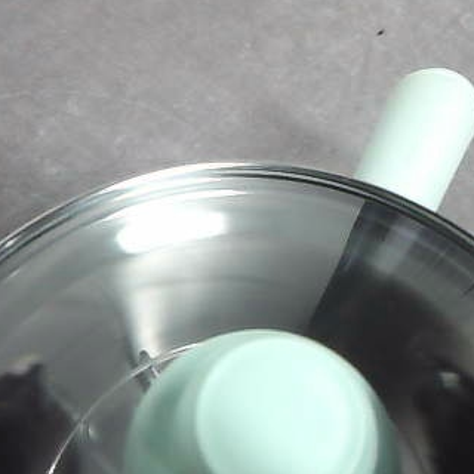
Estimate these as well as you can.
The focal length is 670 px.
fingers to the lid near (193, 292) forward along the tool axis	5.2 centimeters.
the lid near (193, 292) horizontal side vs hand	Left.
